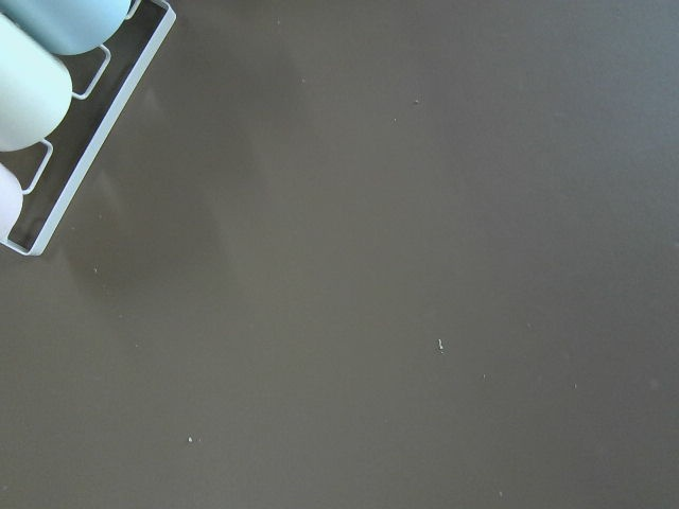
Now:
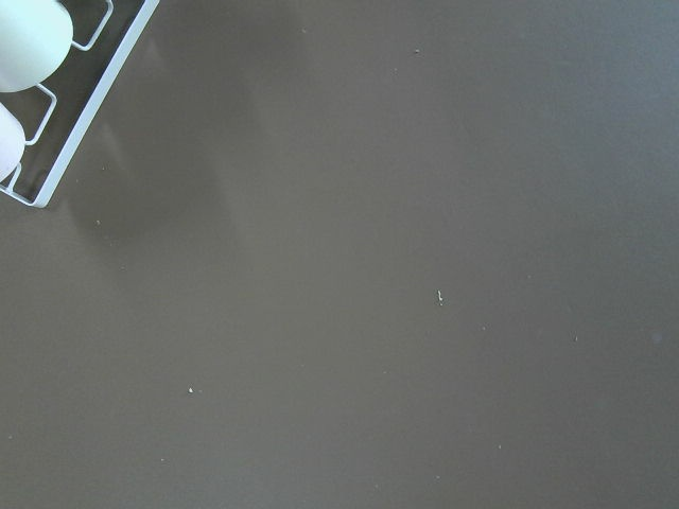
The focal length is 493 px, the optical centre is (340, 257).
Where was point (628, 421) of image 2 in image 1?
[626, 468]
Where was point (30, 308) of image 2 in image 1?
[25, 357]
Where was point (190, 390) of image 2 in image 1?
[189, 440]
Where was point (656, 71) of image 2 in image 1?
[651, 122]
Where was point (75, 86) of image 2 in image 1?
[73, 133]
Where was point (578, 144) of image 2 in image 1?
[576, 194]
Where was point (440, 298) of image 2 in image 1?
[441, 347]
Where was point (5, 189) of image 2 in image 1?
[0, 238]
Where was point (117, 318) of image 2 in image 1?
[115, 368]
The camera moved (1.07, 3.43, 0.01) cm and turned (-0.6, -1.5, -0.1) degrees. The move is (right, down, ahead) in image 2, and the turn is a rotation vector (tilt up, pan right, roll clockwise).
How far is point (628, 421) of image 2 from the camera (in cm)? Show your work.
Same point in image 1: (626, 468)
Lens distortion: small
Corrected for the turn = (626, 468) rotated by (0.6, 1.5, 0.1) degrees = (642, 466)
Disparity in y = 466 - 421 = 45 px
Pixels from centre = 466 - 257 = 209 px
Depth = (focal length · move down - pixels from centre · move ahead) / disparity = (493 · 3.43 - 209 · 0.01) / 45 = (1690.99 - 2.09) / 45 = 1688.9 / 45 = 37.5 cm
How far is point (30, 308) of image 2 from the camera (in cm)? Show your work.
Same point in image 1: (25, 357)
Lens distortion: small
Corrected for the turn = (25, 357) rotated by (0.6, 1.5, 0.1) degrees = (43, 350)
Disparity in y = 350 - 308 = 42 px
Pixels from centre = 350 - 257 = 93 px
Depth = (focal length · move down - pixels from centre · move ahead) / disparity = (493 · 3.43 - 93 · 0.01) / 42 = (1690.99 - 0.93) / 42 = 1690.06 / 42 = 40.2 cm
